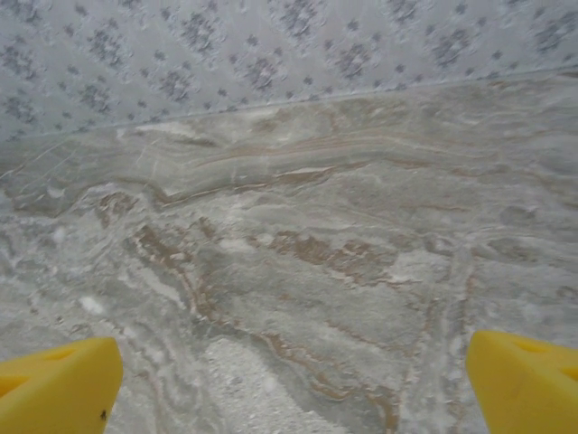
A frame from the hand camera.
- Of the spot at pixel x=181, y=90 and the spot at pixel x=152, y=268, which is a longer way from the camera?
= spot at pixel x=181, y=90
- How far back from the lens is the spot at pixel x=545, y=68, in mm? Leave out the unit.
= 433
- Quick sanity check: the spot at pixel x=317, y=405 more than 450 mm out from the camera? True or false?
= False.
- Estimate the camera's range to the spot at pixel x=314, y=225. Answer in mm. Leave out the unit.
= 359
- Is the spot at pixel x=445, y=14 less than 200 mm away from where the picture was taken? True or false?
= False.
- What depth does the camera see the spot at pixel x=252, y=220 at, in mm? Leave out the unit.
= 374
